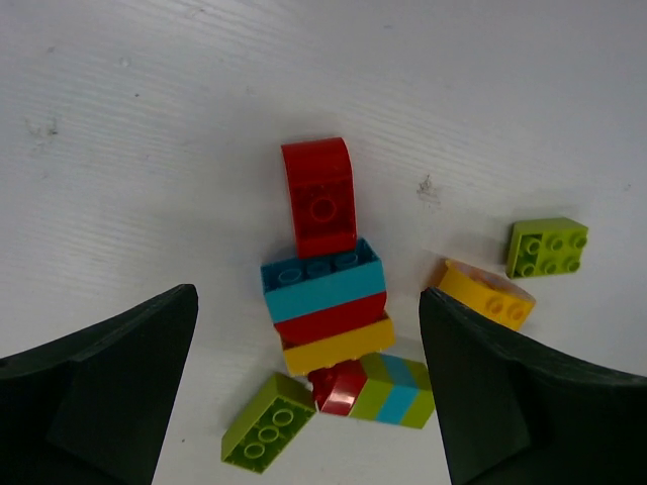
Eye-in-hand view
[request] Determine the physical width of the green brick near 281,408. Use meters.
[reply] Around 0.036 m, I'd say.
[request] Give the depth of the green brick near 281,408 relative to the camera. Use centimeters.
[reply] Estimated at 24.4 cm.
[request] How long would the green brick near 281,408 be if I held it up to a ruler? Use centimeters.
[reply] around 6.8 cm
